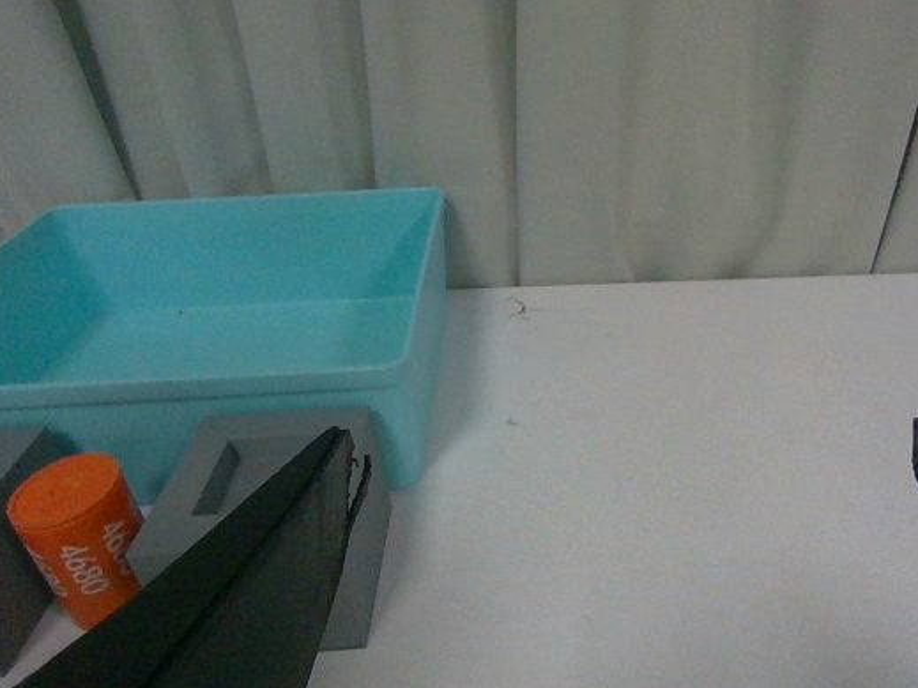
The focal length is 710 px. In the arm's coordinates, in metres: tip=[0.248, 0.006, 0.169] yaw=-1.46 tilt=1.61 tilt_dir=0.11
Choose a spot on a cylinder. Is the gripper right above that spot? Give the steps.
Cylinder: pixel (80, 536)
Where the gripper would land: below the image
Gap right in the image ≈ -0.232 m
Gap up in the image ≈ 0.150 m
Image right, in the arm's axes = (cos(yaw), sin(yaw)) = (cos(-1.46), sin(-1.46)) = (0.111, -0.994)
Image up, in the arm's axes = (-sin(yaw), cos(yaw)) = (0.994, 0.111)
Move = gap right * image right + gap up * image up = -0.232 * (0.111, -0.994) + 0.150 * (0.994, 0.111) = (0.123, 0.247) m
Target = tip + move = (0.248, 0.006) + (0.123, 0.247) = (0.371, 0.253) m
Distance to move = sqrt(0.123^2 + 0.247^2) = 0.276 m
Lined up (within 0.02 m)? 0.276 >= 0.02, so no
